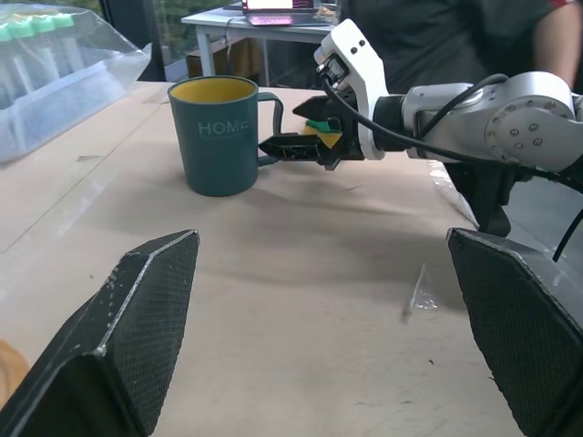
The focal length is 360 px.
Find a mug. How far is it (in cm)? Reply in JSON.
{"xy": [213, 108], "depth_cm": 29.4}
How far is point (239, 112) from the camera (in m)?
0.301
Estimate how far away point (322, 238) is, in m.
0.301
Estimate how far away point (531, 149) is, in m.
0.244
